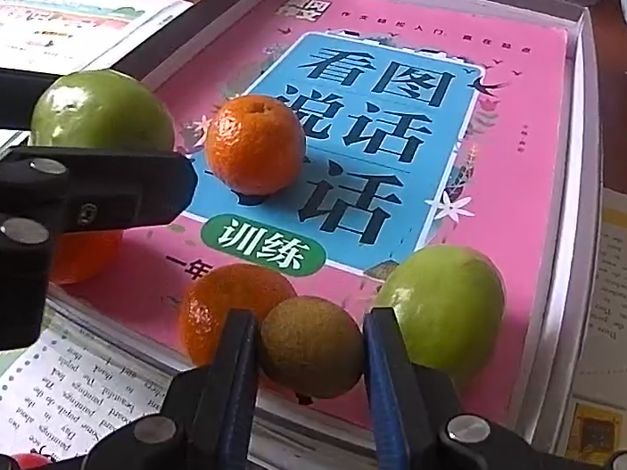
1. Which is safer from a crop that removes the top part of the photo, the orange near [252, 144] or the small brown fruit near [310, 345]? Format: JSON
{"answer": "the small brown fruit"}
2. Scanning the image from left to right, is the orange near [252, 144] passed before the smaller green fruit near [441, 300]? Format: JSON
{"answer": "yes"}
3. In a depth map where nearer surfaces are rendered brighter, which of the orange near [252, 144] or the smaller green fruit near [441, 300] would appear brighter? Format: JSON
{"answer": "the smaller green fruit"}
4. First claim: the small brown fruit near [310, 345] is not nearer the camera than the orange near [252, 144]. Second claim: the orange near [252, 144] is not nearer the camera than the small brown fruit near [310, 345]. Which is accurate, the second claim or the first claim? Format: JSON
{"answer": "the second claim"}
